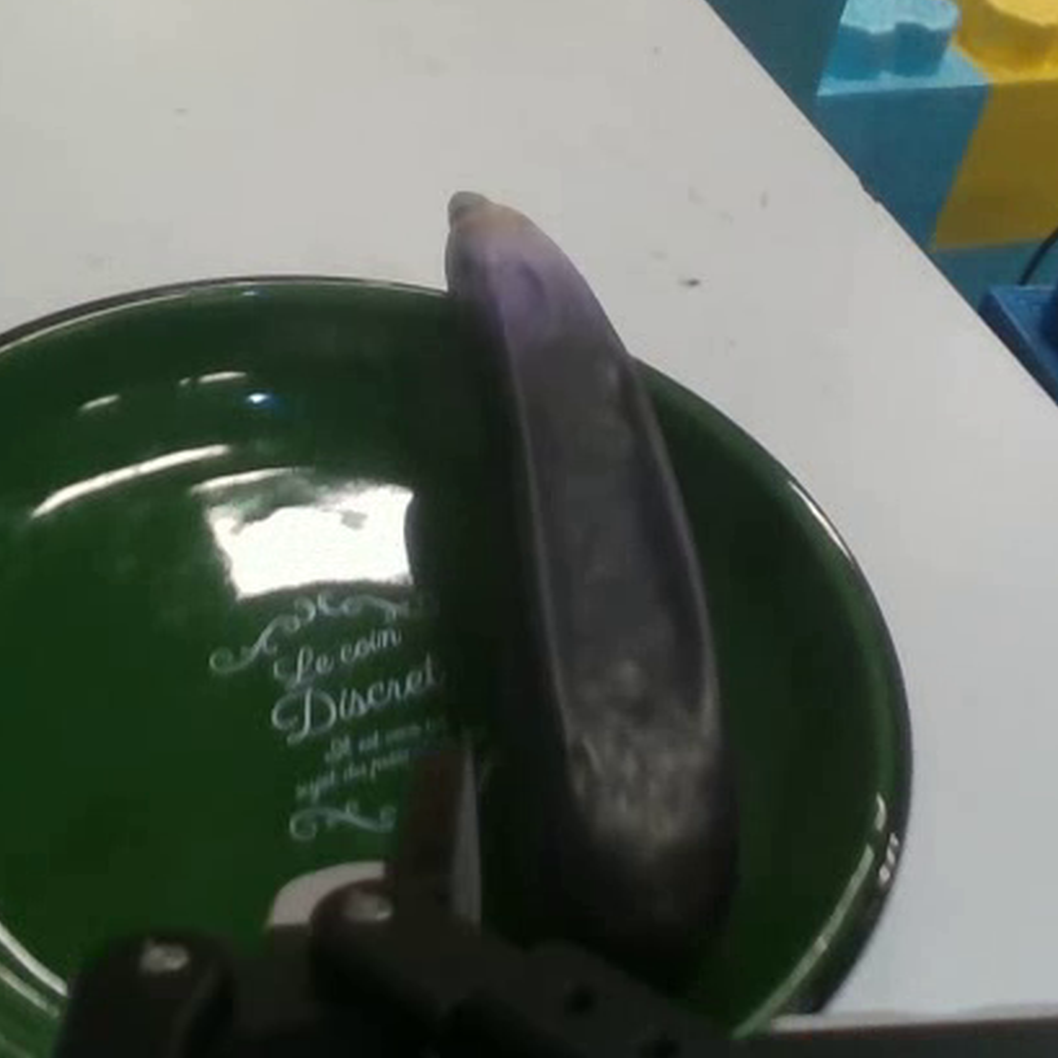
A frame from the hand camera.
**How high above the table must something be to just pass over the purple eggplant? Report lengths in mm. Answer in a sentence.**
Its top is 58mm up.

